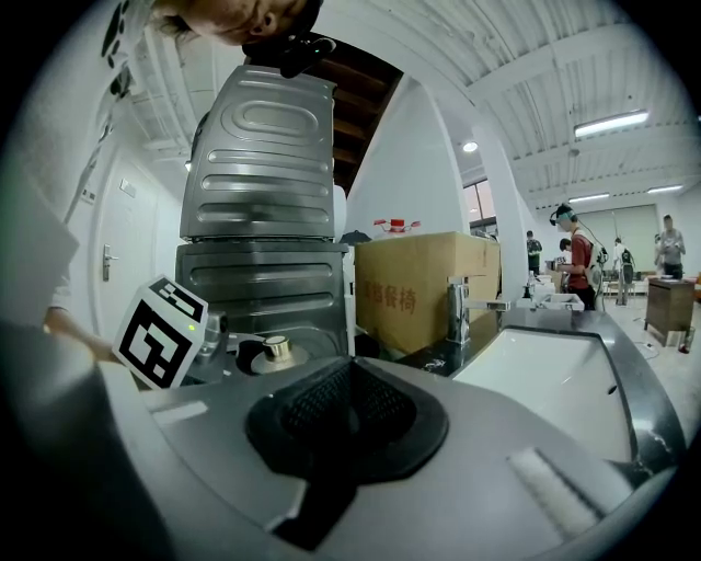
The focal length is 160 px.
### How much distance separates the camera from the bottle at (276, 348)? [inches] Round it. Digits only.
6

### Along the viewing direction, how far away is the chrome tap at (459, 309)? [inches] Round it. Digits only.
14

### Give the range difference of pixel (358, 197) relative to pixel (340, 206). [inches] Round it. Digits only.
46

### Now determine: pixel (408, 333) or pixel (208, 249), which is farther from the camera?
pixel (408, 333)

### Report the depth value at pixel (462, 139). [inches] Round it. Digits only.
141

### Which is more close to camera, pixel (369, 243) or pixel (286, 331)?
pixel (286, 331)

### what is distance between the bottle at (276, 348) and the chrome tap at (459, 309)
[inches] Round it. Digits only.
15

